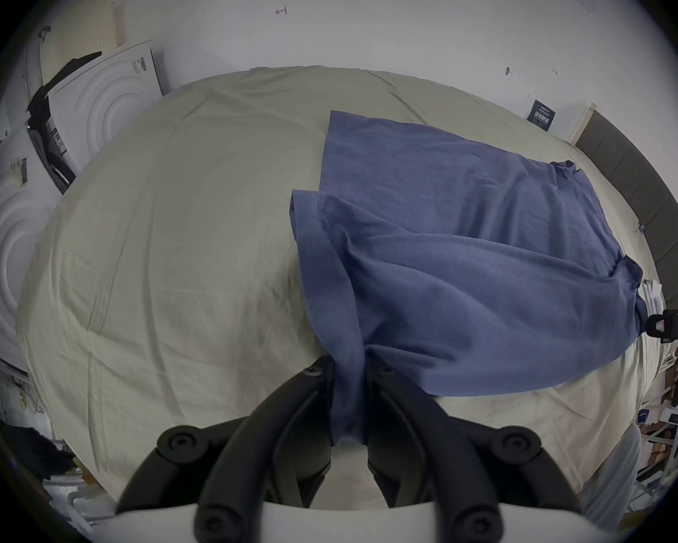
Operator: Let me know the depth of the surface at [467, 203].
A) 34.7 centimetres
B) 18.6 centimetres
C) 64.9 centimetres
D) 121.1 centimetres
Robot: B
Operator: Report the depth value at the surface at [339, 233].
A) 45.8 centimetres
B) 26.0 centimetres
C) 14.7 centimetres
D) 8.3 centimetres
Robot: C
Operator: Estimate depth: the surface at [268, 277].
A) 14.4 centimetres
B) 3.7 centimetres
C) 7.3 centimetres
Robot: A
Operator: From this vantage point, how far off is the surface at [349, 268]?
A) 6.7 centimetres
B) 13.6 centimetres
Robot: B
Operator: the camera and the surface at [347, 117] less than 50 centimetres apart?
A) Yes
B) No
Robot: A
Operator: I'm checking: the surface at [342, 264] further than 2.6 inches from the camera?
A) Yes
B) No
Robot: A
